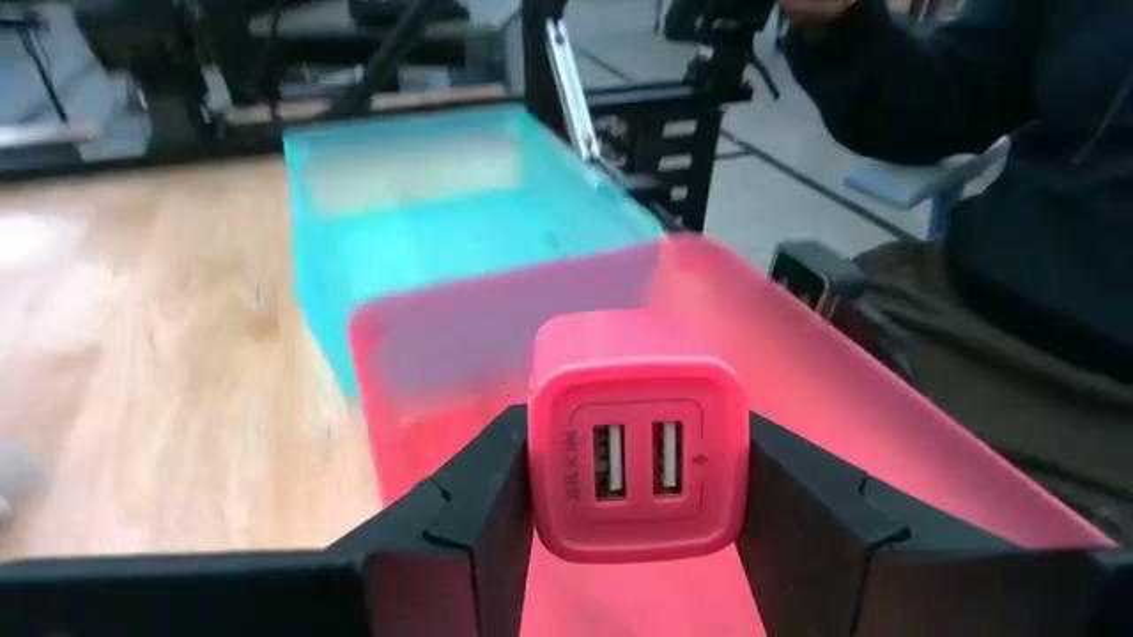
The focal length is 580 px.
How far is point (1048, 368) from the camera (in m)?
0.504
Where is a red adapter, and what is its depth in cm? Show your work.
Pixel: (634, 400)
Endpoints: (528, 436), (747, 436)
Size in the image = 747 − 528 = 219 px
True size ≈ 3.3 cm
Depth = focal length × true size ÷ size in the image = 580 × 3.3 ÷ 219 = 8.7 cm
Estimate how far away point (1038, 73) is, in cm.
52.1
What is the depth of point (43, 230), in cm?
42.9
